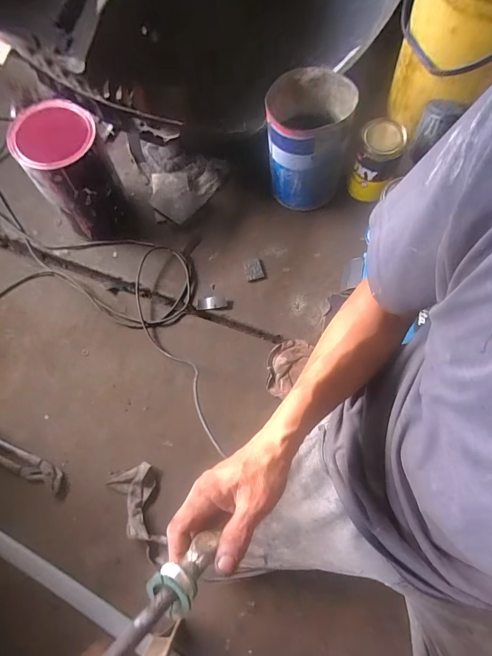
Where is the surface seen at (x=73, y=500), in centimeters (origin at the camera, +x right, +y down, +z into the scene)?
(-34.3, 35.0, 64.0)

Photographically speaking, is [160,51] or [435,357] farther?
[160,51]

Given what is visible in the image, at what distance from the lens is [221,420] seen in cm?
68.5

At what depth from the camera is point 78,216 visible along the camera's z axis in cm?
80.8

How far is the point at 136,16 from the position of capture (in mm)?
858

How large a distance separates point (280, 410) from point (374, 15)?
1073mm

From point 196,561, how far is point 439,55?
0.979m

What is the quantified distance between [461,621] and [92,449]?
67.6 centimetres

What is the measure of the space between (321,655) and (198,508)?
540 mm

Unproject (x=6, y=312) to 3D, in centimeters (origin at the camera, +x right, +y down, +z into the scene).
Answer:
(-53.9, -1.5, 81.6)

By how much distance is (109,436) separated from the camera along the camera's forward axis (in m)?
0.698

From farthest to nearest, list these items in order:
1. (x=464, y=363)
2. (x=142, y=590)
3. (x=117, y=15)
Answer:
(x=117, y=15)
(x=142, y=590)
(x=464, y=363)

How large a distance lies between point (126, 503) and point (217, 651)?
31.3 cm

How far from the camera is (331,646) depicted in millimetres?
522

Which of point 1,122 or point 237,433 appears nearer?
point 237,433

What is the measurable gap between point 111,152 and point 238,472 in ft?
3.067

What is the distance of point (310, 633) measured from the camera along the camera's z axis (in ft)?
1.758

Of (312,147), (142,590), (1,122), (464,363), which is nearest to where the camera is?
(464,363)

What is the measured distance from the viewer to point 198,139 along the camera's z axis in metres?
0.902

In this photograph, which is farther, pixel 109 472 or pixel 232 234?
pixel 232 234

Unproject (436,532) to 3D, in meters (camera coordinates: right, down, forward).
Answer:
(0.194, 0.212, 0.310)

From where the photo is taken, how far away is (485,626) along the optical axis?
12.62 inches

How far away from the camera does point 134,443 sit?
689mm
